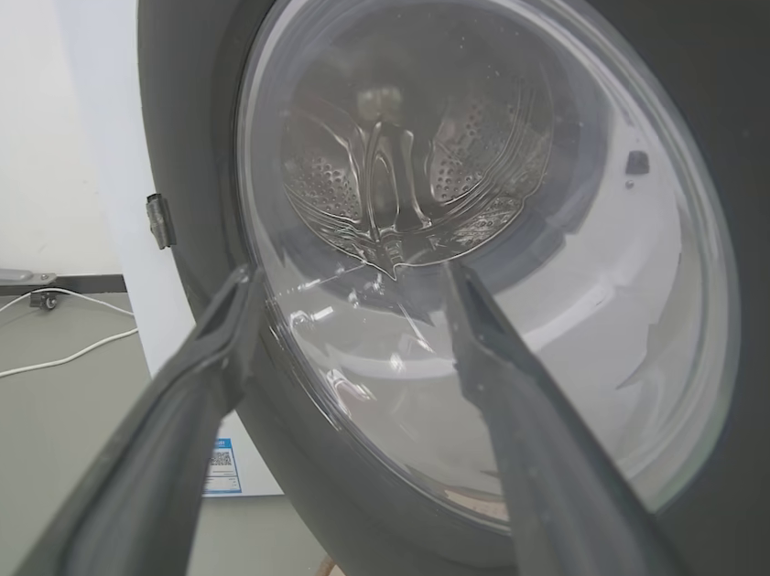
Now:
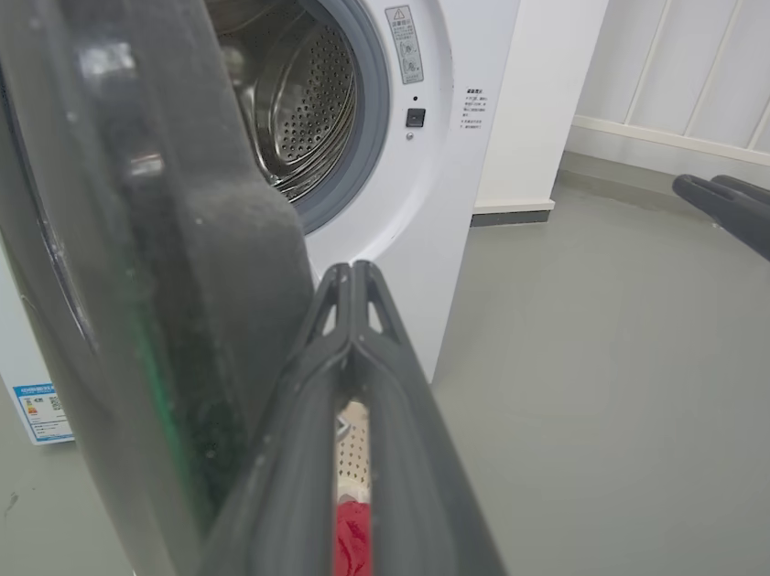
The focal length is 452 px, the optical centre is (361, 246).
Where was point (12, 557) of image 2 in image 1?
out of view
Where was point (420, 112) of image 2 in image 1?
[642, 157]
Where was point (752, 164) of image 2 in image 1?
out of view
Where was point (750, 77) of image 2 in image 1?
out of view
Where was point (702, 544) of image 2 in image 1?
out of view
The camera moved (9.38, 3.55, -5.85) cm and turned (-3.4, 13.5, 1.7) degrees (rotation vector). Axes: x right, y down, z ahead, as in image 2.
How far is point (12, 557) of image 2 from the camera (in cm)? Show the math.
In image 1: out of view, so can't triangulate
Estimated depth ≈ 51.4 cm
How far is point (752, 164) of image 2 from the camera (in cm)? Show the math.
In image 1: out of view, so can't triangulate
Estimated depth ≈ 155.4 cm
